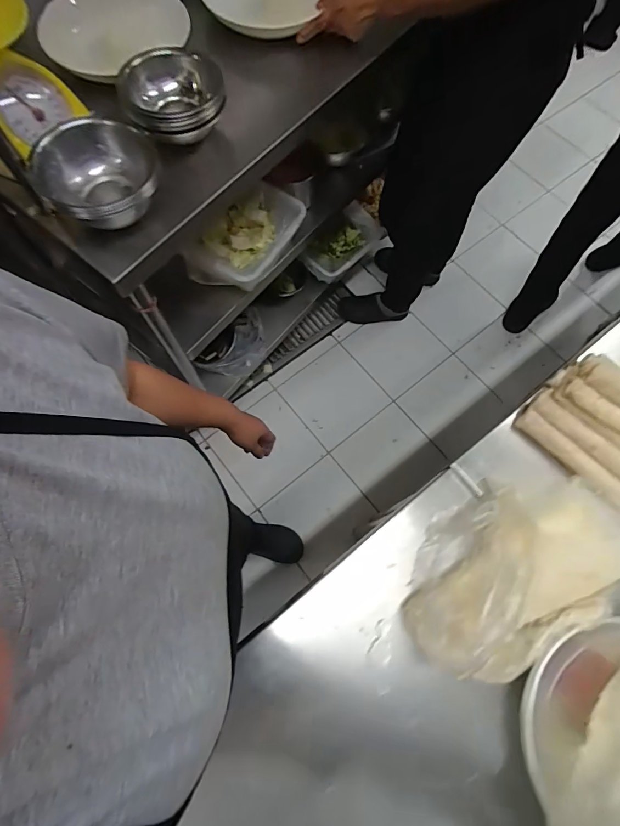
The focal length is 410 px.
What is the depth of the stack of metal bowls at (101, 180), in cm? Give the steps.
Edges: (27, 170), (159, 170)
Real size ≈ 19.6 cm
Apparent size = 159 - 27 = 132 px
Depth = focal length · real size / apparent size = 410 · 19.6 / 132 = 60.9 cm
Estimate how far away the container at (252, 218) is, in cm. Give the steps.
Edges: (201, 284), (295, 198)
Real size ≈ 30.8 cm
Apparent size = √((295 - 201)² + (284 - 198)²) = 127 px
Depth = focal length · real size / apparent size = 410 · 30.8 / 127 = 99.4 cm
